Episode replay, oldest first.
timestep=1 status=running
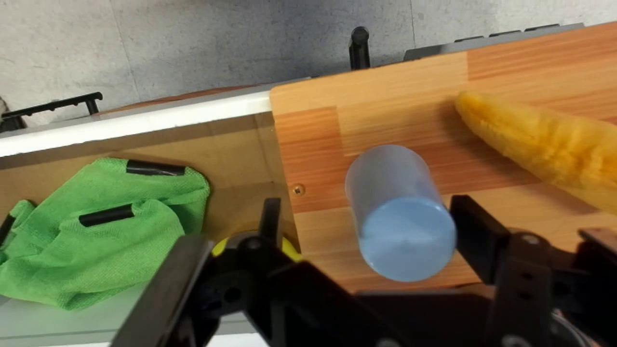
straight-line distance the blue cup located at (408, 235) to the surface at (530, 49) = 0.120 meters
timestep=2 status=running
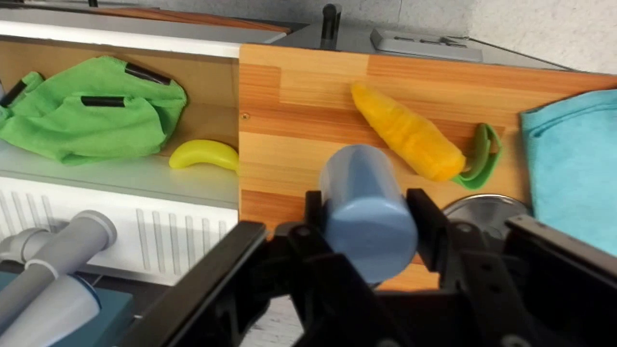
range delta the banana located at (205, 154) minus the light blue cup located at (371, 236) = 0.283 meters
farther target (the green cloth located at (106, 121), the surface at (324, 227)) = The green cloth located at (106, 121)
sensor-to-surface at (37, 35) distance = 0.338 meters
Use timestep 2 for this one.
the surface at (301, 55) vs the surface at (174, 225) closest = The surface at (301, 55)
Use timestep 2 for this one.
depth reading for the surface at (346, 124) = 0.304 meters
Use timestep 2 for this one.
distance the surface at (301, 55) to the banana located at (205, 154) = 0.203 meters
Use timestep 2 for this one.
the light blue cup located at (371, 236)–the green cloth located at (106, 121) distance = 0.385 meters
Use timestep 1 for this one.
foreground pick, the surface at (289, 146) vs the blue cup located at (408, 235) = The blue cup located at (408, 235)
